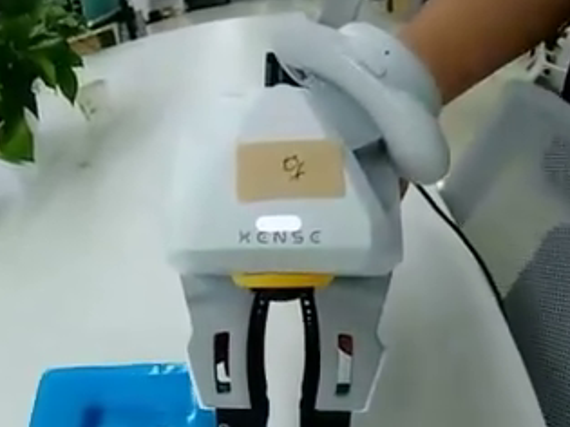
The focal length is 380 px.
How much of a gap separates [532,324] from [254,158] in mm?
316

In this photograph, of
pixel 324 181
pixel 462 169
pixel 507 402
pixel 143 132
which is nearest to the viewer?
pixel 324 181

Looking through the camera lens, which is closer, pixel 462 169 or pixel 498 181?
pixel 498 181

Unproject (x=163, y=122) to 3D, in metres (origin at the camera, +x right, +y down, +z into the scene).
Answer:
(-0.207, -0.165, 0.632)

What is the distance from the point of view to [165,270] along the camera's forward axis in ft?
1.147

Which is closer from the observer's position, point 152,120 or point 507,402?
point 507,402

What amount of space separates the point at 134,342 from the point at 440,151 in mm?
280

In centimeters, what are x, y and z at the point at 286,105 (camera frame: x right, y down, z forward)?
(0.0, -2.9, 10.0)

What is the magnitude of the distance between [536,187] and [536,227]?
1.51 inches

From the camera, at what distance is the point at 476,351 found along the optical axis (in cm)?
25.4

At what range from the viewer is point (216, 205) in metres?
0.092

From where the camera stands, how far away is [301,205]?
0.091 meters

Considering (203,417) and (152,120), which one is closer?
(203,417)

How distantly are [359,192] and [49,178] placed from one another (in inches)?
23.94

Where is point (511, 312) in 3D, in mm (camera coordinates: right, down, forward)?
(218, 84, 312)

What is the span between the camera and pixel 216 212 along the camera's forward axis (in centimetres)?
9.1

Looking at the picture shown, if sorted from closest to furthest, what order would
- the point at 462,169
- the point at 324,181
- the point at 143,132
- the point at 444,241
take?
the point at 324,181, the point at 444,241, the point at 462,169, the point at 143,132

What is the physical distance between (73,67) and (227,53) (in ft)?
1.708

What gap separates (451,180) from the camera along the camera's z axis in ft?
1.316

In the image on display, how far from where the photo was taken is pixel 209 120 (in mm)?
100

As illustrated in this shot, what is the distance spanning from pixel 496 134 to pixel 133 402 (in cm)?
40.5

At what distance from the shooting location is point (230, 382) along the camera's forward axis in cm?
14.8

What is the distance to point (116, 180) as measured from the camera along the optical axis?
19.63 inches
